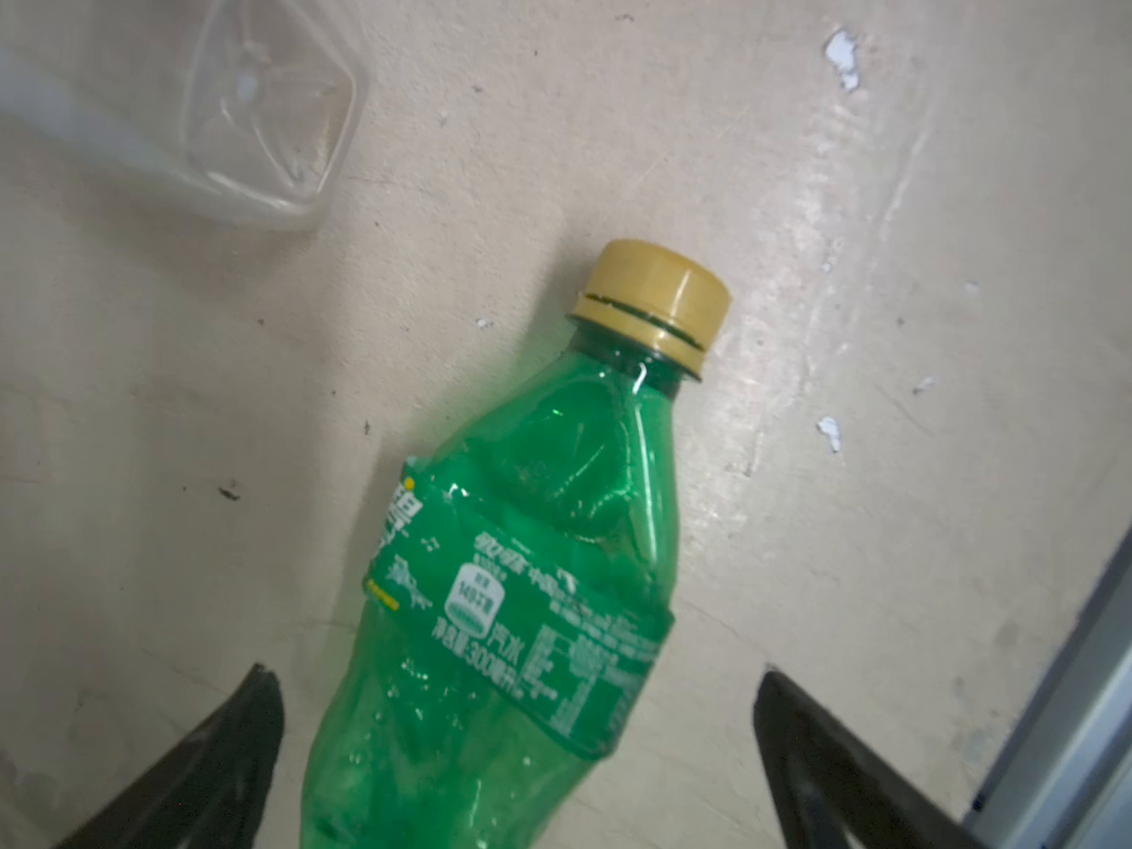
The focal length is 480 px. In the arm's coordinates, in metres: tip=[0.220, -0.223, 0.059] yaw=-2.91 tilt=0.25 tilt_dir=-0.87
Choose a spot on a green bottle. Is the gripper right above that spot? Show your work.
Green bottle: at (522, 573)
Where the gripper would land: (516, 671)
Gap right in the image ~ 0.001 m
Gap up in the image ~ 0.018 m
Image right, in the arm's axes = (cos(yaw), sin(yaw)) = (cos(-2.91), sin(-2.91)) = (-0.973, -0.230)
Image up, in the arm's axes = (-sin(yaw), cos(yaw)) = (0.230, -0.973)
Move = gap right * image right + gap up * image up = 0.001 * (-0.973, -0.230) + 0.018 * (0.230, -0.973) = (0.003, -0.018) m
Target = tip + move = (0.220, -0.223) + (0.003, -0.018) = (0.223, -0.241) m
Length of the move = sqrt(0.003**2 + (-0.018)**2) = 0.018 m
Lined up (within 0.02 m)? 0.018 < 0.02, so yes
